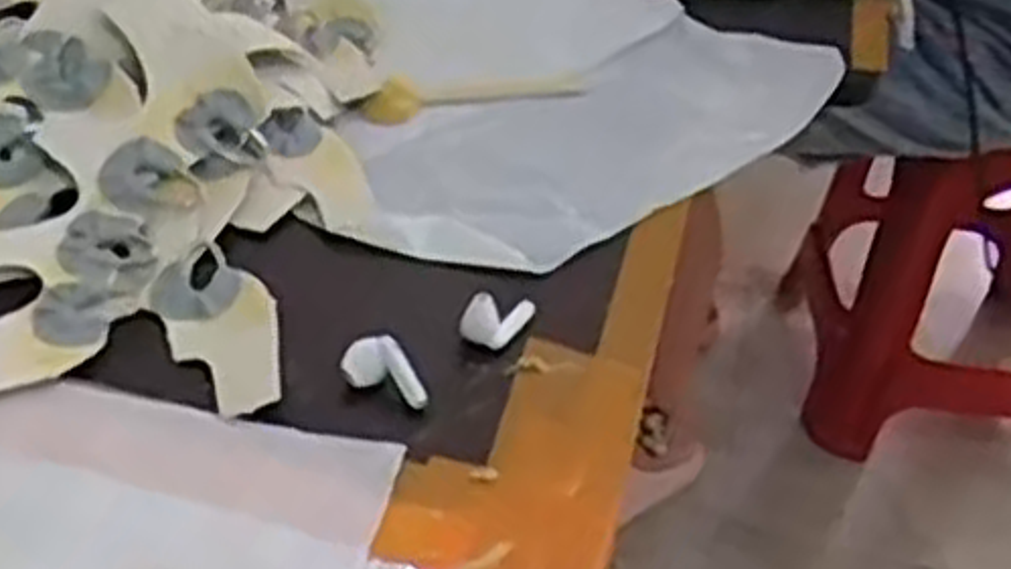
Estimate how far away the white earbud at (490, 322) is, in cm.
48.1
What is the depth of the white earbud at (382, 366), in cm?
45.1
